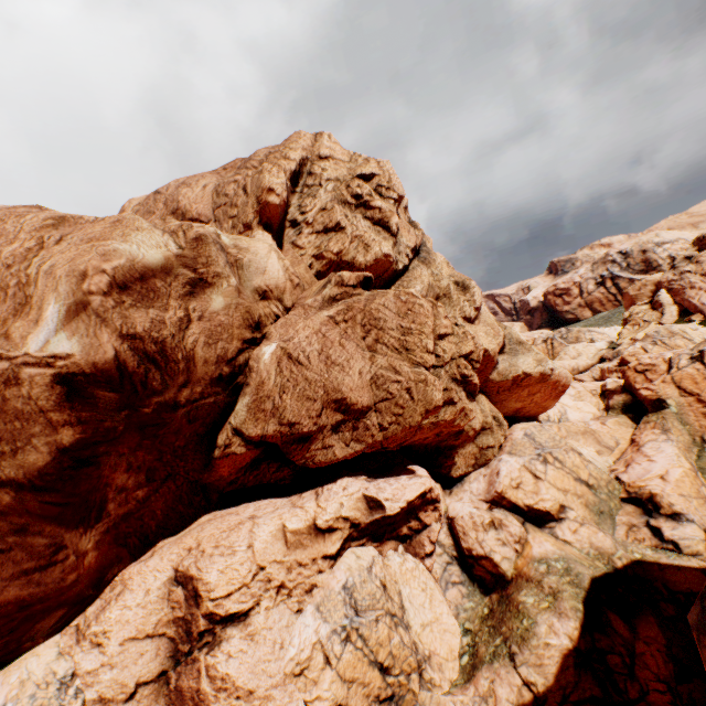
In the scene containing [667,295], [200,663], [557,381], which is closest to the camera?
[200,663]

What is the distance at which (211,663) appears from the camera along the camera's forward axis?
12.1 meters

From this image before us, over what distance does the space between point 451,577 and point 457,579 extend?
0.31 metres

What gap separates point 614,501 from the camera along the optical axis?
20.8 meters

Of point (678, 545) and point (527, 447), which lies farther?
point (527, 447)

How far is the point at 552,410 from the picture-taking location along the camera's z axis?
28.8 m

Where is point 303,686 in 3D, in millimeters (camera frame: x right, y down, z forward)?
(-1830, 12437, 13156)

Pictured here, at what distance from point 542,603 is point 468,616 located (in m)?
4.28

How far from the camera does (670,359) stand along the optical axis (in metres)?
27.0

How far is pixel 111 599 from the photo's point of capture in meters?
13.0

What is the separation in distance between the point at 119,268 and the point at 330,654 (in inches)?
636

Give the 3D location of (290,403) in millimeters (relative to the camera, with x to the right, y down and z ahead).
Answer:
(-2855, 2299, 16172)

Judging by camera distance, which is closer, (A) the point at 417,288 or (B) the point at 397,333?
(B) the point at 397,333

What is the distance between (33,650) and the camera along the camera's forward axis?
39.1ft

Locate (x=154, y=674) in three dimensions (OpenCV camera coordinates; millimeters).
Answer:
(-6959, 11301, 12406)

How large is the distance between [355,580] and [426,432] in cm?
836

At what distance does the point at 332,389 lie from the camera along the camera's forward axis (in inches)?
649

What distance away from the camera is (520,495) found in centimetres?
2009

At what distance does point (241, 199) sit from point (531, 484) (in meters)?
24.2

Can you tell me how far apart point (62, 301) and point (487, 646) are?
2209cm

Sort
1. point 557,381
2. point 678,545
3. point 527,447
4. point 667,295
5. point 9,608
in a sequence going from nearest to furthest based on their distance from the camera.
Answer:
1. point 9,608
2. point 678,545
3. point 527,447
4. point 557,381
5. point 667,295

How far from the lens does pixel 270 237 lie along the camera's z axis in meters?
21.3

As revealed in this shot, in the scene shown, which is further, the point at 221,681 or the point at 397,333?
the point at 397,333
